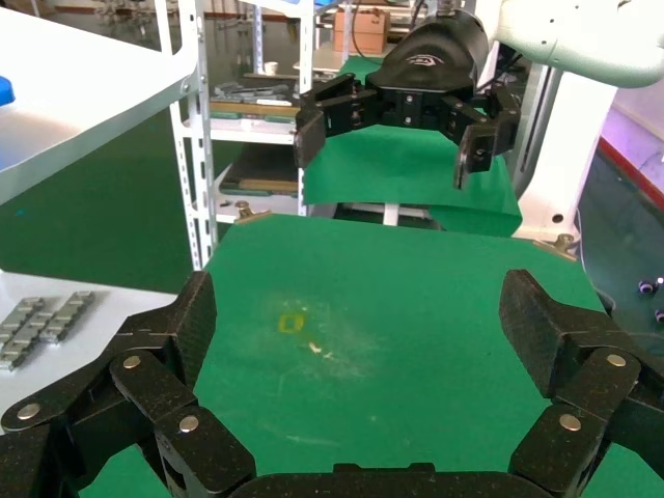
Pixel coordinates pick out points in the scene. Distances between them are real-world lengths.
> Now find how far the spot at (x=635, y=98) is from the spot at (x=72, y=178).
416.3 cm or so.
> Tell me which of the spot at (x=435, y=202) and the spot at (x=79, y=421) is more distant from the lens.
I'd go with the spot at (x=435, y=202).
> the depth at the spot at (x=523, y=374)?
Depth: 54.9 cm.
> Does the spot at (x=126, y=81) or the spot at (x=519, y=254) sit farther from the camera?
The spot at (x=519, y=254).
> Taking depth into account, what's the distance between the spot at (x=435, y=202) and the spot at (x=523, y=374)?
Roughly 99.6 cm.
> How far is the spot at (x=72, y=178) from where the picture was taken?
278.6 cm, roughly.
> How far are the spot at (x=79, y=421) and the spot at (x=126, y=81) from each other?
My estimate is 54.2 cm.
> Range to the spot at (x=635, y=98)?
It's about 358.1 cm away.
